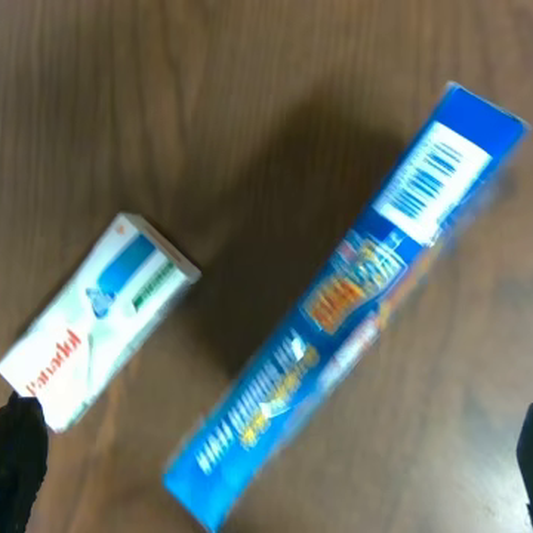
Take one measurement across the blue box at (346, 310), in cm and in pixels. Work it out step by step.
Real span ≈ 2.7 cm
Edge pixels: (311, 285), (377, 333)
Apparent span = √((377 - 311)² + (333 - 285)²) = 82 px
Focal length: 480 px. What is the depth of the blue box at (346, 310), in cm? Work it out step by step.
Distance = focal length × real span / apparent span = 480 × 2.7 / 82 = 15.8 cm
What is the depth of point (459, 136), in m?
0.146
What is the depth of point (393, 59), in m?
0.256
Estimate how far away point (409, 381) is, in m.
0.253
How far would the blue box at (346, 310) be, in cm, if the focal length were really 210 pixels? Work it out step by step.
Distance = focal length × real span / apparent span = 210 × 2.7 / 82 = 6.9 cm
